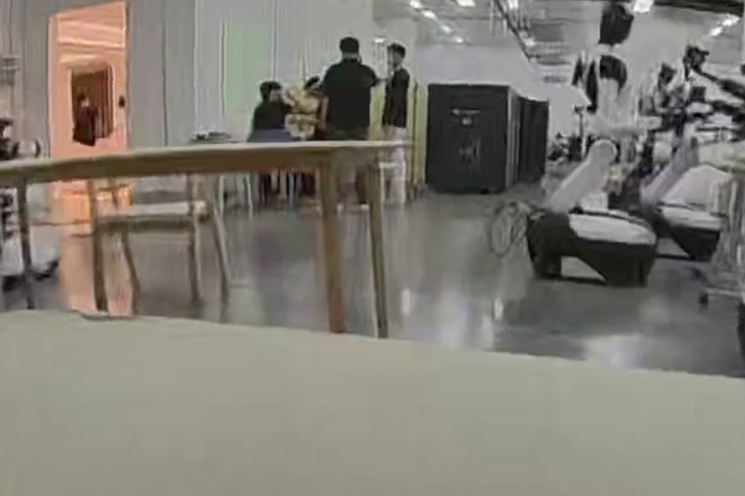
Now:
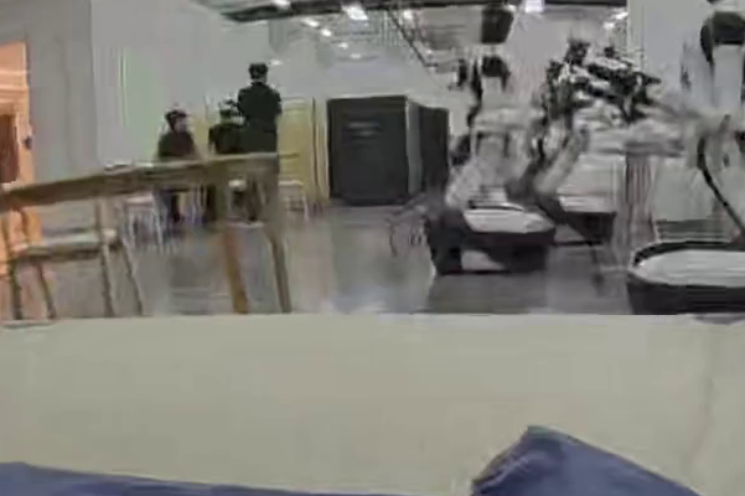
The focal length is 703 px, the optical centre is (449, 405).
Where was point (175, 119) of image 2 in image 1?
[269, 90]
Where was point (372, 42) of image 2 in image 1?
[477, 29]
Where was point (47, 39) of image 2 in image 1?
[148, 0]
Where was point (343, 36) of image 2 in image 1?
[448, 20]
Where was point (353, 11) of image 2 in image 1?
out of view
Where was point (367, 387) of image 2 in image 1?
[504, 465]
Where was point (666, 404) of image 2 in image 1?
out of view
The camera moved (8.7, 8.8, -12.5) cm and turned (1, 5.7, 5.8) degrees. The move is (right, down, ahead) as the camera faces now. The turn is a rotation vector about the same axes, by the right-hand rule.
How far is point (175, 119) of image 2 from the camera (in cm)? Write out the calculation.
Same point in image 1: (269, 90)
Lens distortion: too large to triangulate
Depth ≈ 611.0 cm
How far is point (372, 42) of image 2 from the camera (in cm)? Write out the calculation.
Same point in image 1: (477, 29)
Lens distortion: too large to triangulate
Depth ≈ 751.0 cm
